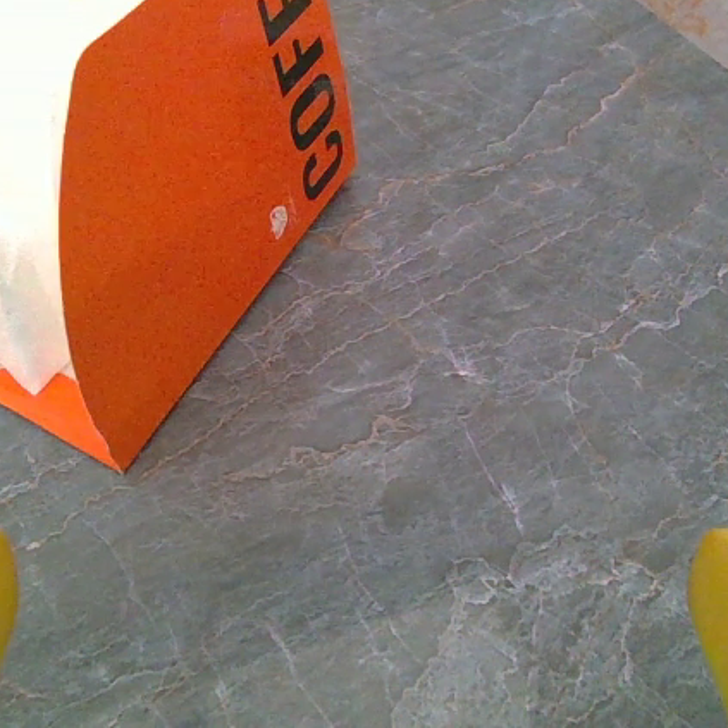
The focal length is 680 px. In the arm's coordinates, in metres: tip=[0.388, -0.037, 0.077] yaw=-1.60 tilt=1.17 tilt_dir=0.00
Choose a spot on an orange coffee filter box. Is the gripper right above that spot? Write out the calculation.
Orange coffee filter box: at (197, 197)
Where the gripper would land: (371, 672)
Error right in the picture ≈ -0.039 m
Error up in the picture ≈ 0.092 m
Picture right, in the arm's axes = (cos(yaw), sin(yaw)) = (cos(-1.60), sin(-1.60)) = (-0.029, -1.000)
Picture up, in the arm's axes = (-sin(yaw), cos(yaw)) = (1.000, -0.029)
Move = error right × picture right + error up × picture up = -0.039 × (-0.029, -1.000) + 0.092 × (1.000, -0.029) = (0.093, 0.036) m
Goal = tip + move = (0.388, -0.037) + (0.093, 0.036) = (0.481, -0.001) m
Length of the move = √(0.093² + 0.036²) = 0.100 m
Lined up (within 0.02 m)? 0.100 ≥ 0.02, so no
